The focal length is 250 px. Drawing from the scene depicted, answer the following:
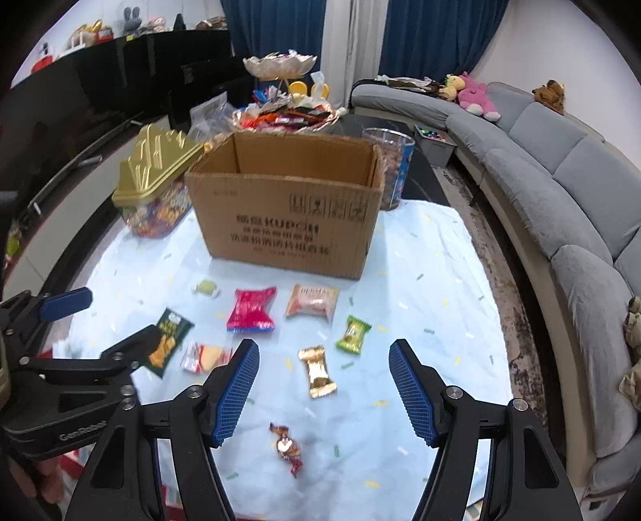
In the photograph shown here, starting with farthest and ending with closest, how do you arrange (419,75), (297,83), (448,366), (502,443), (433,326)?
(419,75) → (297,83) → (433,326) → (448,366) → (502,443)

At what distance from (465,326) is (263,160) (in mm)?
405

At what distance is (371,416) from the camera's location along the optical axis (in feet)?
0.769

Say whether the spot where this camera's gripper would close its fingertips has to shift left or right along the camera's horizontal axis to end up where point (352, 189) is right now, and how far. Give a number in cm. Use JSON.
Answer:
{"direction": "right", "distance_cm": 2.6}

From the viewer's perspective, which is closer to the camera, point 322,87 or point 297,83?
point 322,87

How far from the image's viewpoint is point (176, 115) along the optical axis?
1.320 meters

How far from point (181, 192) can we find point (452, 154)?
1.801m

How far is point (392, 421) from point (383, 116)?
196.0cm

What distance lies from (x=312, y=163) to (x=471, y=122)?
1601 mm

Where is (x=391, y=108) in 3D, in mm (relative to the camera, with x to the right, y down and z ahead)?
(501, -1252, 1497)

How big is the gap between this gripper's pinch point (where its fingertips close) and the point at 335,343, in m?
0.167

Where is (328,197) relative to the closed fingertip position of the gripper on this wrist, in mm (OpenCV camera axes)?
(3, -116, 115)

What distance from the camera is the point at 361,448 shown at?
0.211m

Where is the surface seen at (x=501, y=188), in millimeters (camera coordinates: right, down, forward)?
(822, -403, 880)

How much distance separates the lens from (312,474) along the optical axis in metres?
0.191

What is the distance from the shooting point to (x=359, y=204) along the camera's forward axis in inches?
9.63

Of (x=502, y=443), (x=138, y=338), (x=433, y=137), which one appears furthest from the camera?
(x=433, y=137)

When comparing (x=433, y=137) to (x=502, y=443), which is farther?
(x=433, y=137)

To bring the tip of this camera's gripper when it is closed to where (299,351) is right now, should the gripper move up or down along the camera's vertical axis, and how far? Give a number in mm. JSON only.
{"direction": "down", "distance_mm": 53}

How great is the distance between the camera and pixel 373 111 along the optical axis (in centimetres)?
156.4

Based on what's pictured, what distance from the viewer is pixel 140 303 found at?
29.9 centimetres

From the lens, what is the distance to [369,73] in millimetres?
1864

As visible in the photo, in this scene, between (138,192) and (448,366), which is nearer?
(448,366)

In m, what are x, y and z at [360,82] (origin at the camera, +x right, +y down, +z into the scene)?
(0.324, -1.727, 1.692)

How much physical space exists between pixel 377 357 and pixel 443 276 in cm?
18.0

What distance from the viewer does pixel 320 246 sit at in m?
0.304

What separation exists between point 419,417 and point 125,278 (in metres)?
0.456
